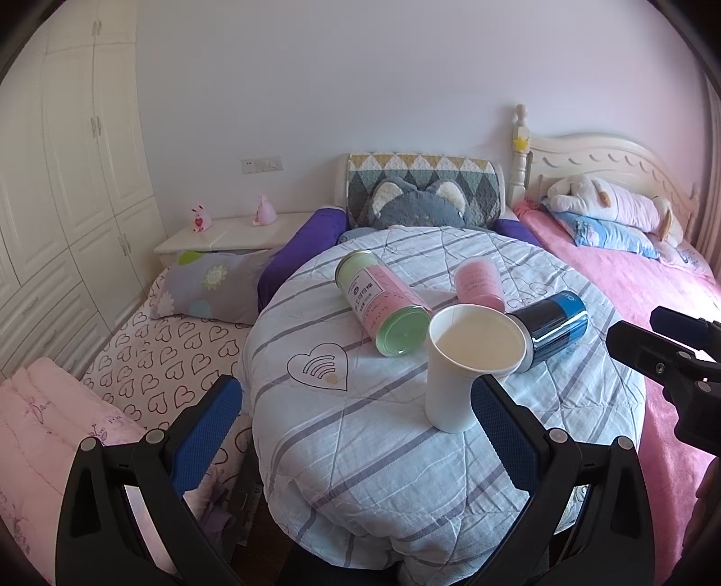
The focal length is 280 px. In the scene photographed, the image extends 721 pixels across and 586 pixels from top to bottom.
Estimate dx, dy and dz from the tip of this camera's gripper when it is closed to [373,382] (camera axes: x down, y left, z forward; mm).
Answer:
(48, -19, 127)

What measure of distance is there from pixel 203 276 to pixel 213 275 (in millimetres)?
52

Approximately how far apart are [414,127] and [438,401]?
1254mm

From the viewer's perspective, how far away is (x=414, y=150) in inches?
45.21

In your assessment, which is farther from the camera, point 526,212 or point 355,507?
point 526,212

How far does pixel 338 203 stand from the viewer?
3.805 feet

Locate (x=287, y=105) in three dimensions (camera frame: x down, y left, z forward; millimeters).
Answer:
(-944, 330, 1110)

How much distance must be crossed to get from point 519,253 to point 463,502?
450 mm

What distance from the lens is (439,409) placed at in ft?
0.64

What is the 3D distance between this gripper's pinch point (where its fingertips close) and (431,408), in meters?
0.11

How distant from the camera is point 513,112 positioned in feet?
3.02

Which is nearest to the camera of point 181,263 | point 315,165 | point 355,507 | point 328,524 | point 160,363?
point 355,507

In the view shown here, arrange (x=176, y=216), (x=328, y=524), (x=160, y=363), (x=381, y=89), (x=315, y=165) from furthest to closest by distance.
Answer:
(x=176, y=216) → (x=315, y=165) → (x=381, y=89) → (x=160, y=363) → (x=328, y=524)

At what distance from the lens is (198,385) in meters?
0.76

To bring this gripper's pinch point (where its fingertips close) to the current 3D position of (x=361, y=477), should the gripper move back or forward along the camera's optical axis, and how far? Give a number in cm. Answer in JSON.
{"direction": "forward", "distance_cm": 5.2}

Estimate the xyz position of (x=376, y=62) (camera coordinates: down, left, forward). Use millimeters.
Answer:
(-1061, -101, 923)

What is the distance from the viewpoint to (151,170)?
4.572 ft

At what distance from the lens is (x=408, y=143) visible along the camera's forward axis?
3.723 feet

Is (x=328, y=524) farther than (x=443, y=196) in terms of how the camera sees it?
No

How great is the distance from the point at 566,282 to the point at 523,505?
0.38 m

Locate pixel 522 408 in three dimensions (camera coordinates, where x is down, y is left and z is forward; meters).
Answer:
(0.039, -0.058, 0.078)

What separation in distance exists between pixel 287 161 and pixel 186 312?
89.0 cm

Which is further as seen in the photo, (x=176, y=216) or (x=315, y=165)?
(x=176, y=216)

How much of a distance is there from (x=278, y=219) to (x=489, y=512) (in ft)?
4.77

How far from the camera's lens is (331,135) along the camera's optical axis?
117.4 centimetres

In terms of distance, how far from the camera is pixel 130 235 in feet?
4.42

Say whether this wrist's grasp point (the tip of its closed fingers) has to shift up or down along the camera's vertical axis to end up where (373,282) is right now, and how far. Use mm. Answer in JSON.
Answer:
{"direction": "up", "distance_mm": 50}
